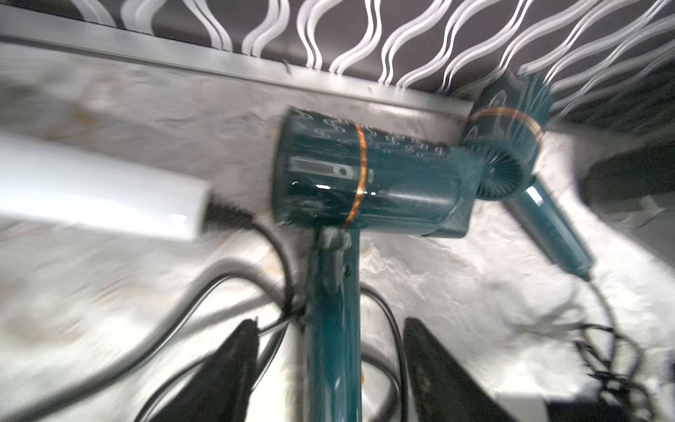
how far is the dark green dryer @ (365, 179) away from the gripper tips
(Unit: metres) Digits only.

0.08

